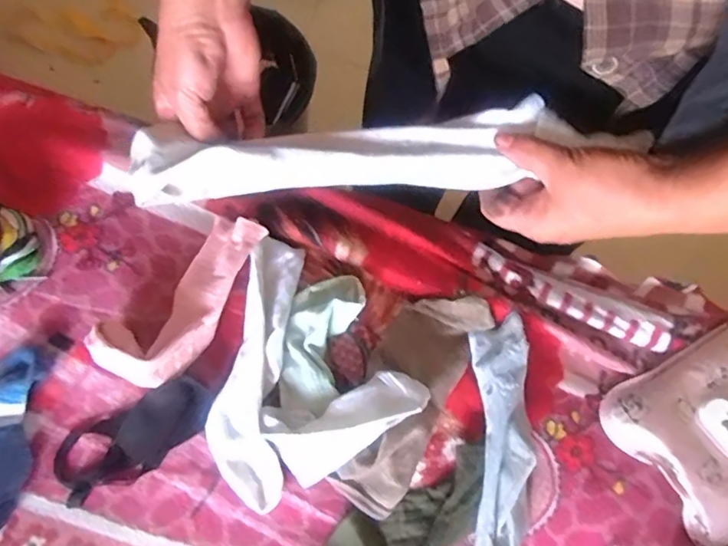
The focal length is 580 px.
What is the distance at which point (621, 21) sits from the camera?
26.2cm

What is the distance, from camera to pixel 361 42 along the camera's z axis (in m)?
1.271

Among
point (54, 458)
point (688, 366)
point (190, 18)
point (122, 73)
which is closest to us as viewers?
point (190, 18)

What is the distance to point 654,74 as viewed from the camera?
323 mm

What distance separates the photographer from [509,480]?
503 mm

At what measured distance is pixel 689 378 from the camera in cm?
57.6

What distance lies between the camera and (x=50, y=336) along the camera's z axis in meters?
0.537

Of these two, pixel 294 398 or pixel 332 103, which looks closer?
pixel 294 398

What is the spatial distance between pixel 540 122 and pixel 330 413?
285 mm

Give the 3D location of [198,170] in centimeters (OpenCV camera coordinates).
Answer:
(-11.1, -6.9, 38.8)

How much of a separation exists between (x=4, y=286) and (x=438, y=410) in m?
0.421

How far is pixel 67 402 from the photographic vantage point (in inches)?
20.68

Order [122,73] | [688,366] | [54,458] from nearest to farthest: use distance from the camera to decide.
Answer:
[54,458]
[688,366]
[122,73]

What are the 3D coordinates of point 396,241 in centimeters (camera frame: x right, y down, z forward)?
(3.4, -3.3, 60.4)

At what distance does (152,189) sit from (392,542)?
0.365 meters

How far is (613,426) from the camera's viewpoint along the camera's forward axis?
564mm

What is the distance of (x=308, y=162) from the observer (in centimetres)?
38.9

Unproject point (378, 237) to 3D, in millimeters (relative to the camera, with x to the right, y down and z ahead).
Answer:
(15, -37, 600)

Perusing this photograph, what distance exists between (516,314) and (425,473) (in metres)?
0.176

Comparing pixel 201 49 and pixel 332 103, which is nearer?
pixel 201 49

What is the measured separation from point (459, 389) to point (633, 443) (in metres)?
0.173

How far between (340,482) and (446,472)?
101 mm
